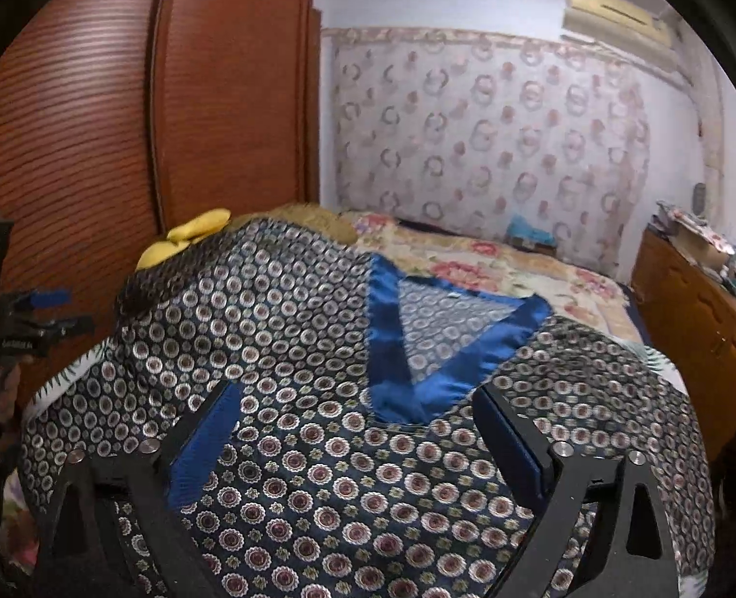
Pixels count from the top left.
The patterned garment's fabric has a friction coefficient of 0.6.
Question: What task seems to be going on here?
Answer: Handling or folding a garment

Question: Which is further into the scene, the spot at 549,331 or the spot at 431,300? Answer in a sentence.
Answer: My answer is the spot at 431,300.

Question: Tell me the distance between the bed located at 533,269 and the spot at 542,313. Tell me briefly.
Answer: Around 0.995 metres, point to point.

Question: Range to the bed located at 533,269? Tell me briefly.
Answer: 1.142 metres, roughly.

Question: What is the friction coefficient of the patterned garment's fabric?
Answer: 0.6

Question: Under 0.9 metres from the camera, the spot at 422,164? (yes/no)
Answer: no

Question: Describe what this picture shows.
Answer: A dark patterned garment with a blue V-shaped neckline is spread out in front of a gripper's two jaws in a bedroom, with reddish-brown wooden doors, a floral bedspread and a patterned curtain behind it.

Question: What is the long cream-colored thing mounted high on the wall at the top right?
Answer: It looks like an air conditioner unit.

